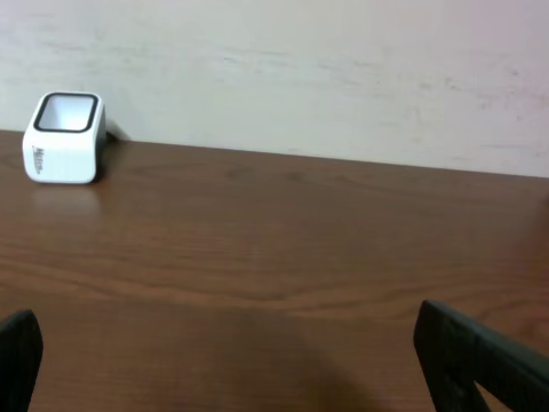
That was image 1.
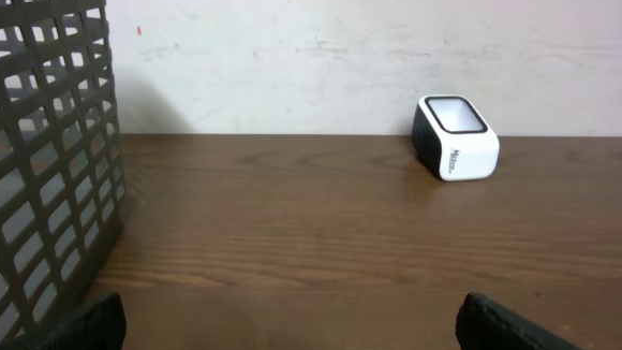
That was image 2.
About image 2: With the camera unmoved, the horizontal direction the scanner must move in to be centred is left.
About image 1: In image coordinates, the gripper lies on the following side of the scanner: right.
